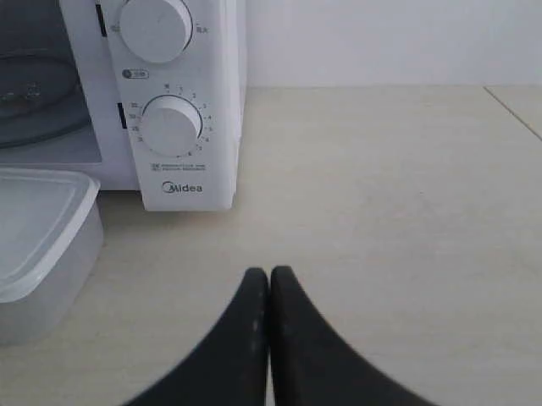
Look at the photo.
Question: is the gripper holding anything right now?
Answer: no, the dark gripper fingers look closed with nothing in them.

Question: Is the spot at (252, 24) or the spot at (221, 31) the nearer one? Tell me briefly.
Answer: The nearer one is the spot at (221, 31).

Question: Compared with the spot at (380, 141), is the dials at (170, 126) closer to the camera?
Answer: Yes

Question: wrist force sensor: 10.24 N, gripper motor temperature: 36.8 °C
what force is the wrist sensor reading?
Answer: the wrist force sensor reads 10.24 N.

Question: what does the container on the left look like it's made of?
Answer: it looks like it's made of translucent plastic.

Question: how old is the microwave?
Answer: i can't tell how old it is from a photo.

